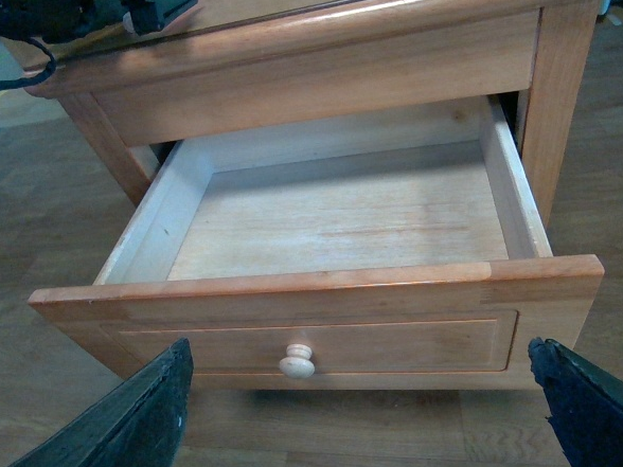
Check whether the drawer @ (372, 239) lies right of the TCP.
yes
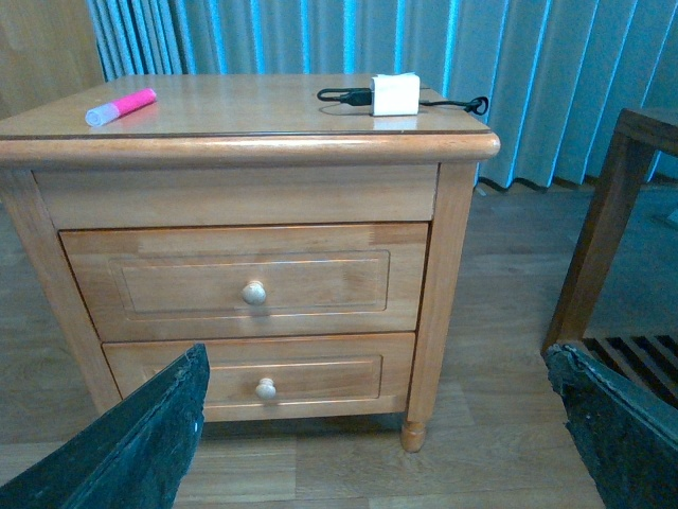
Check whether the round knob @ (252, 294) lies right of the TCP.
no
